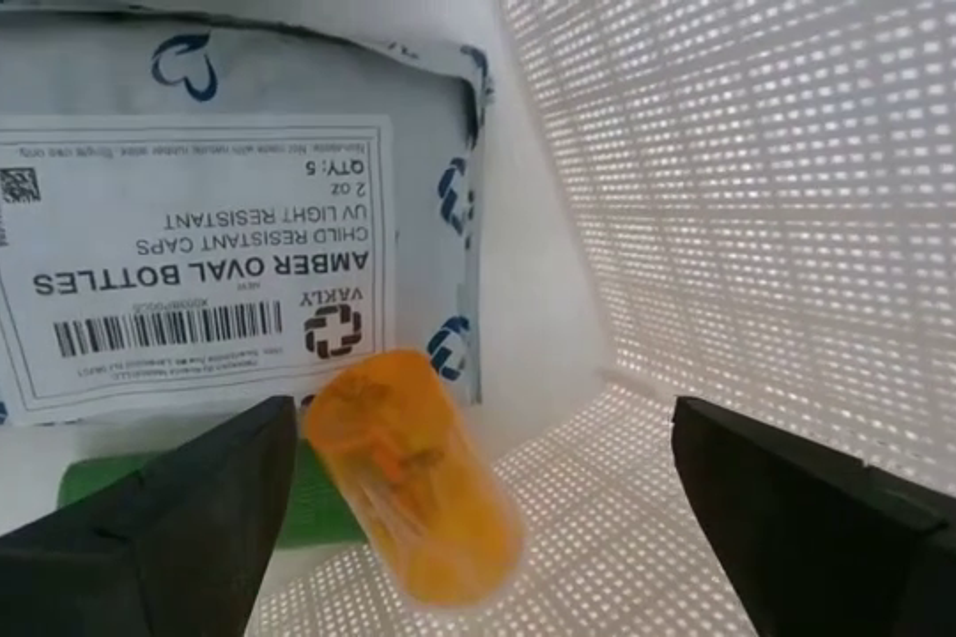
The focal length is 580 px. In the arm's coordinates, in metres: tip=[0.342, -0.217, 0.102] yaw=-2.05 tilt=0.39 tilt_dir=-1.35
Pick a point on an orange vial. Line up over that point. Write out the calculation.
Orange vial: at (400, 469)
Where the gripper would land: (418, 363)
Gap right in the image ≈ -0.006 m
Gap up in the image ≈ -0.028 m
Image right, in the arm's axes = (cos(yaw), sin(yaw)) = (cos(-2.05), sin(-2.05)) = (-0.461, -0.887)
Image up, in the arm's axes = (-sin(yaw), cos(yaw)) = (0.887, -0.461)
Move = gap right × image right + gap up × image up = -0.006 × (-0.461, -0.887) + (-0.028) × (0.887, -0.461) = (-0.022, 0.018) m
Goal = tip + move = (0.342, -0.217) + (-0.022, 0.018) = (0.320, -0.199) m
Distance to move = √((-0.022)² + 0.018²) = 0.028 m
Lined up before the move (within 0.02 m)? 0.028 ≥ 0.02, so no
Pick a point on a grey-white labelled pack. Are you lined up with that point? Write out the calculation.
Grey-white labelled pack: at (181, 230)
Where the gripper would land: (418, 363)
Gap right in the image ≈ -0.060 m
Gap up in the image ≈ 0.037 m
Image right, in the arm's axes = (cos(yaw), sin(yaw)) = (cos(-2.05), sin(-2.05)) = (-0.461, -0.887)
Image up, in the arm's axes = (-sin(yaw), cos(yaw)) = (0.887, -0.461)
Move = gap right × image right + gap up × image up = -0.060 × (-0.461, -0.887) + 0.037 × (0.887, -0.461) = (0.060, 0.036) m
Goal = tip + move = (0.342, -0.217) + (0.060, 0.036) = (0.402, -0.181) m
Distance to move = √(0.060² + 0.036²) = 0.070 m
Lined up (within 0.02 m)? 0.070 ≥ 0.02, so no
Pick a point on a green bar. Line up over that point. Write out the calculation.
Green bar: at (326, 512)
Where the gripper would land: (418, 363)
Gap right in the image ≈ -0.024 m
Gap up in the image ≈ -0.050 m
Image right, in the arm's axes = (cos(yaw), sin(yaw)) = (cos(-2.05), sin(-2.05)) = (-0.461, -0.887)
Image up, in the arm's axes = (-sin(yaw), cos(yaw)) = (0.887, -0.461)
Move = gap right × image right + gap up × image up = -0.024 × (-0.461, -0.887) + (-0.050) × (0.887, -0.461) = (-0.033, 0.044) m
Goal = tip + move = (0.342, -0.217) + (-0.033, 0.044) = (0.309, -0.173) m
Distance to move = √((-0.033)² + 0.044²) = 0.055 m
Lined up before the move (within 0.02 m)? 0.055 ≥ 0.02, so no
